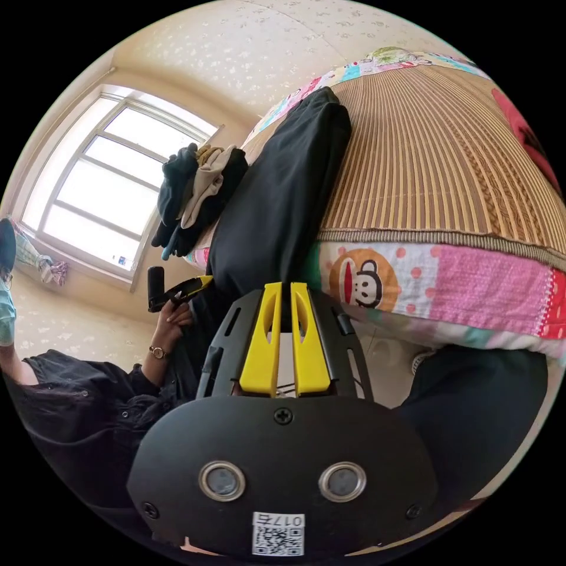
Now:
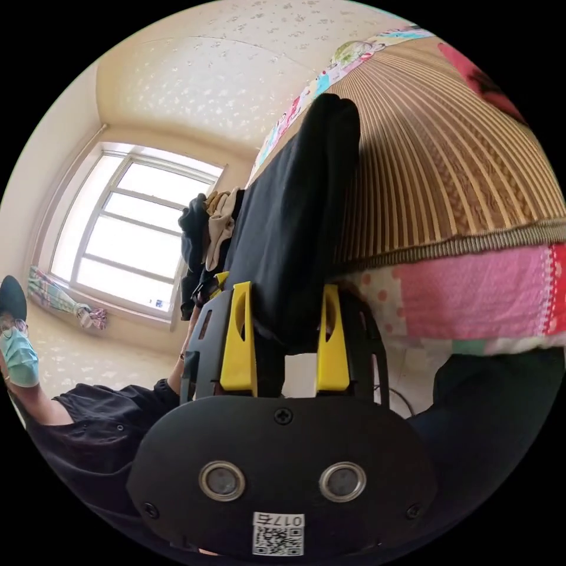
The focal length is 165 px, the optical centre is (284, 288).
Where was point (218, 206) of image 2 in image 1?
[209, 160]
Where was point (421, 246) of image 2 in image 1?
[461, 232]
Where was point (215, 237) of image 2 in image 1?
[199, 192]
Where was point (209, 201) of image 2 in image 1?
[200, 152]
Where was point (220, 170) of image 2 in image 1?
[215, 129]
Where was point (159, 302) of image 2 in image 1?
[122, 259]
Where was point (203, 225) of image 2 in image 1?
[189, 176]
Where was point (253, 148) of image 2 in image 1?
[254, 115]
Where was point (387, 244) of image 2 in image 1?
[427, 222]
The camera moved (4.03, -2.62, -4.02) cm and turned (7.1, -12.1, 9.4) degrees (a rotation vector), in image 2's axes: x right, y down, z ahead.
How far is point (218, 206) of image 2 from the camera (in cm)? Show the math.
In image 1: (209, 160)
Lens distortion: too large to triangulate
Estimated depth ~ 63.5 cm
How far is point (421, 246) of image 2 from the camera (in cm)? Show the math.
In image 1: (461, 232)
Lens distortion: too large to triangulate
Estimated depth ~ 9.3 cm
